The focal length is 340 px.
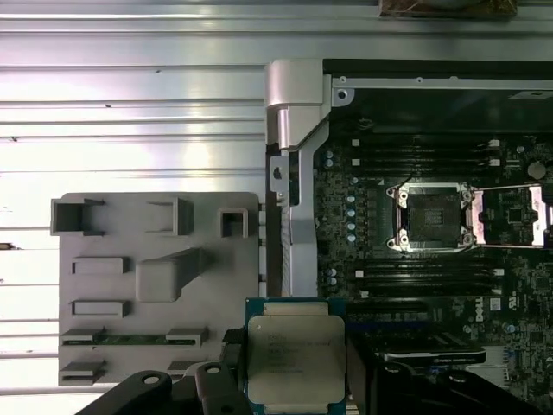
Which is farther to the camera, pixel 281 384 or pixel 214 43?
pixel 214 43

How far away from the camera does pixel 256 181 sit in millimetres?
385

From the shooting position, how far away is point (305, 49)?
1.280 feet

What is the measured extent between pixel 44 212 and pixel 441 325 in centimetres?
45.6

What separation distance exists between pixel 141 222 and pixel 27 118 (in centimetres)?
17.8

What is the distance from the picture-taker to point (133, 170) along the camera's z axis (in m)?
0.38

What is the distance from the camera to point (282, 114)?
225 millimetres

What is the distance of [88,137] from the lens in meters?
0.38

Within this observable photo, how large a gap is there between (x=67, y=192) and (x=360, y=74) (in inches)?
13.27

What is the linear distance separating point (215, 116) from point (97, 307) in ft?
0.80

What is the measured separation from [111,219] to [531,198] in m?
0.43

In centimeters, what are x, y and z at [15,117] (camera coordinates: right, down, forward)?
(-29.6, -10.7, 38.2)

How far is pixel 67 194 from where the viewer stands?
375 mm

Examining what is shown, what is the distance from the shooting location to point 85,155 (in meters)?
0.38

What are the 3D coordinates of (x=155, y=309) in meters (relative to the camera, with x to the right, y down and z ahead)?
(-0.132, 0.108, 0.373)

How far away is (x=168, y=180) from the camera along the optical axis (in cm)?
38.3

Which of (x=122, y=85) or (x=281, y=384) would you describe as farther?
(x=122, y=85)

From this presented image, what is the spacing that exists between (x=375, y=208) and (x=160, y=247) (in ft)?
0.78

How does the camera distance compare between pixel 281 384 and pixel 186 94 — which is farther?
pixel 186 94

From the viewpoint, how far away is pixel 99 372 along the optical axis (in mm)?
365

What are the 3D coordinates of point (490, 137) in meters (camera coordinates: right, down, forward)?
(0.233, -0.080, 0.369)
